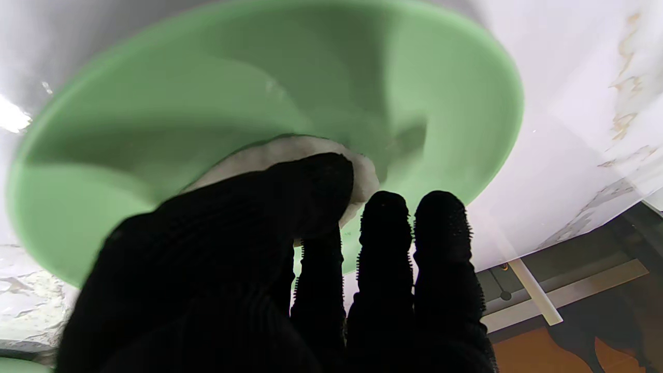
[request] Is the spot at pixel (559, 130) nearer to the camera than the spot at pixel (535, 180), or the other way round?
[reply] the spot at pixel (559, 130)
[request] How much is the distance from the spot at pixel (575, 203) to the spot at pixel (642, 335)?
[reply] about 32.5 centimetres
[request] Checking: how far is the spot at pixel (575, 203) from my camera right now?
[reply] about 30.6 centimetres
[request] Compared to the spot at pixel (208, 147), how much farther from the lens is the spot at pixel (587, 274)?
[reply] about 38.1 centimetres
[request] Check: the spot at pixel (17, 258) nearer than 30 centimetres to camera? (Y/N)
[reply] Y
